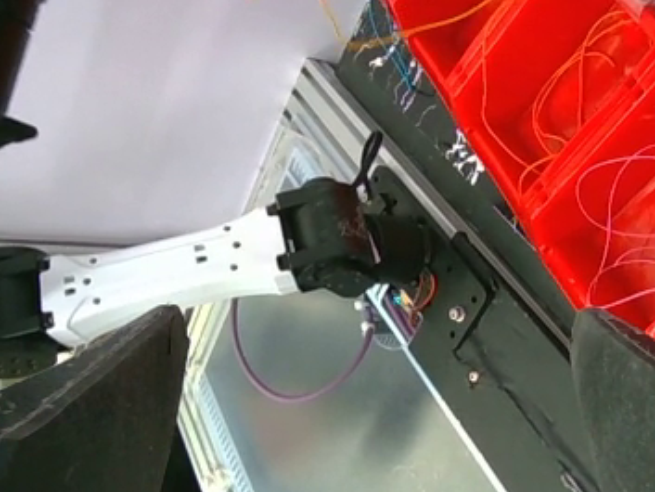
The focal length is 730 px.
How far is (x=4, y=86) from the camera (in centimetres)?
36.0

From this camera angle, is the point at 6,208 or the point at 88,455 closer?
the point at 88,455

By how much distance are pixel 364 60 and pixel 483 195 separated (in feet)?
0.786

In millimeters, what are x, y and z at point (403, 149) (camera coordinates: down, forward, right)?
(-96, 717, 76)

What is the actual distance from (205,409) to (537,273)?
24.55 inches

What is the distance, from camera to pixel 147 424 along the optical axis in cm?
12.5

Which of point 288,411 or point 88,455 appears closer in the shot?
point 88,455

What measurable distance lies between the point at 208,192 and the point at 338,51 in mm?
244

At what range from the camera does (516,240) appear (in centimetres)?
58.9

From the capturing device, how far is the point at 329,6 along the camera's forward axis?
83.5cm

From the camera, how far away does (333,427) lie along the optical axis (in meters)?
0.784

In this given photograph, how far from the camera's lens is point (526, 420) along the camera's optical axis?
56.1 cm

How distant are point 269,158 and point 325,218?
0.364 meters

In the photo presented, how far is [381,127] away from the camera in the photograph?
2.488 feet

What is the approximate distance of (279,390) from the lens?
0.883m

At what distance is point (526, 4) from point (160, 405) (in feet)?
1.428

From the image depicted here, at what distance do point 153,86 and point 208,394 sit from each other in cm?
44.8

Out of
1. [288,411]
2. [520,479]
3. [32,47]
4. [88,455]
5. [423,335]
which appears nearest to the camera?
[88,455]

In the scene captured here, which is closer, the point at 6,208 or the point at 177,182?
the point at 6,208

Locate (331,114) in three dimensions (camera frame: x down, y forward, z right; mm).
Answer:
(-149, 820, 5)

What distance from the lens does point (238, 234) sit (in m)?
0.585

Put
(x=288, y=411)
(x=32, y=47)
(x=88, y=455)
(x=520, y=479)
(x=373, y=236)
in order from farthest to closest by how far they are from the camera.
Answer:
(x=288, y=411)
(x=32, y=47)
(x=373, y=236)
(x=520, y=479)
(x=88, y=455)

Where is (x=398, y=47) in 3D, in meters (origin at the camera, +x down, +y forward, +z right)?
(-0.201, 0.727, 0.072)
